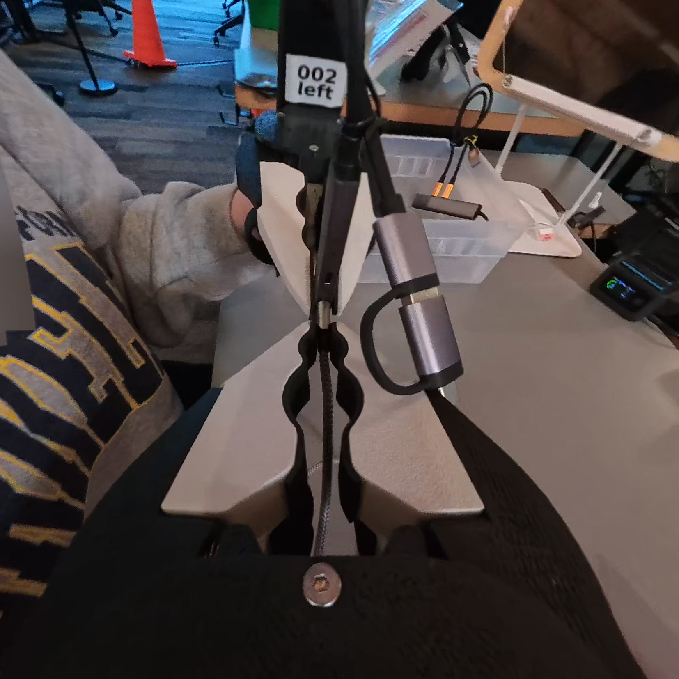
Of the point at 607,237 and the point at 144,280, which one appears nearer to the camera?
the point at 144,280

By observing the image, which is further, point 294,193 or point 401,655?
point 294,193

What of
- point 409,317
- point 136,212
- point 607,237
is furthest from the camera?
point 607,237

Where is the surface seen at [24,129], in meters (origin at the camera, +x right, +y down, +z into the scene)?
(-0.224, -0.148, 0.231)

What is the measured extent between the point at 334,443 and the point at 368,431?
0.233 m

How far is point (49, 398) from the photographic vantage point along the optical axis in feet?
0.625

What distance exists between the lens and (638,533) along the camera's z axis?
293mm

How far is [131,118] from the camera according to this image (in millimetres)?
2207

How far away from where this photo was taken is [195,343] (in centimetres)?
40.9

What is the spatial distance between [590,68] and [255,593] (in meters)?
0.647

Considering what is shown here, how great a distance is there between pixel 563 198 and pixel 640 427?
0.485 meters

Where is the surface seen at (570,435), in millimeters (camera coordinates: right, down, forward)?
(234, 99, 344)

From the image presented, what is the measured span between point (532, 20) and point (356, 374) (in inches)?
24.80

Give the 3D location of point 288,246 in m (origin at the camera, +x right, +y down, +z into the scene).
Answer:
(-0.025, -0.045, 0.163)

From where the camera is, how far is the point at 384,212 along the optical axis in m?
0.093

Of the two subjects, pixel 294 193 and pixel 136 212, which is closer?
pixel 294 193

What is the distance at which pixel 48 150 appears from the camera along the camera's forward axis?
0.802 feet

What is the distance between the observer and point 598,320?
463 millimetres

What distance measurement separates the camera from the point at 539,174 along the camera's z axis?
724mm

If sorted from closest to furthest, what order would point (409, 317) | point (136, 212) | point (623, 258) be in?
point (409, 317) → point (136, 212) → point (623, 258)

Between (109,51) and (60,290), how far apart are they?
405.5cm

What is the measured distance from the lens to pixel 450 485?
0.225 feet

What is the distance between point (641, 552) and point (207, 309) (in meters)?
0.468
